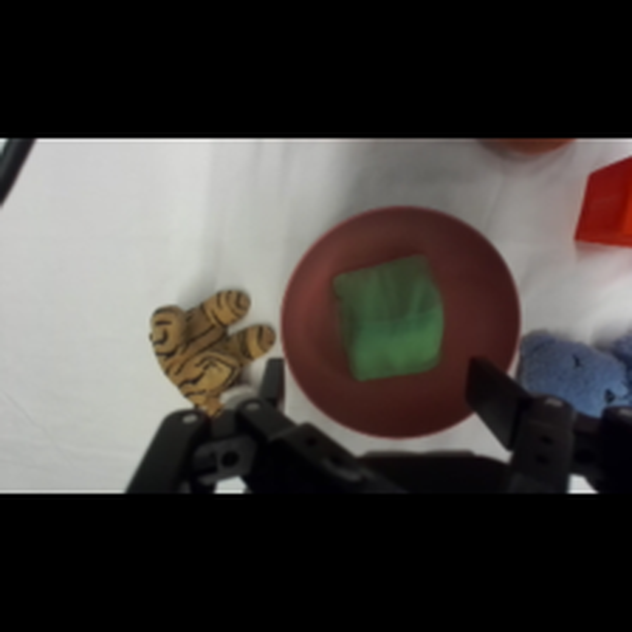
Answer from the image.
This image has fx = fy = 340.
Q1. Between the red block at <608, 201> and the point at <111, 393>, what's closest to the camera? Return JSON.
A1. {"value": "red block at <608, 201>"}

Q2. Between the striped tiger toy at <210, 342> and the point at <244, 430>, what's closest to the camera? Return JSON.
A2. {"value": "point at <244, 430>"}

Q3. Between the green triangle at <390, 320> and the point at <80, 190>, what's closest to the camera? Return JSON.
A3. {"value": "green triangle at <390, 320>"}

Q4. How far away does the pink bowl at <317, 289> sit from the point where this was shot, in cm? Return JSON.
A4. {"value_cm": 28.6}

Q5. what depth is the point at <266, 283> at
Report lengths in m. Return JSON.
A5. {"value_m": 0.317}

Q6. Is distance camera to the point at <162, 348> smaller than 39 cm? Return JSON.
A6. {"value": true}

